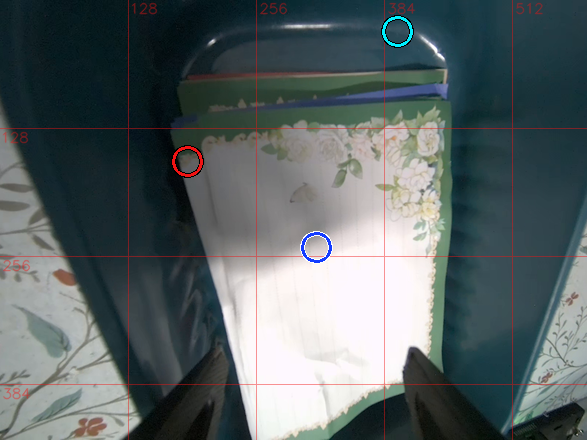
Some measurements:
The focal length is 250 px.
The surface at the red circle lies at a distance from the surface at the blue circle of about seven centimetres.
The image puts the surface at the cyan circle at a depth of ten centimetres.
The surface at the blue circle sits twelve centimetres from the camera.
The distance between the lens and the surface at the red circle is ten centimetres.
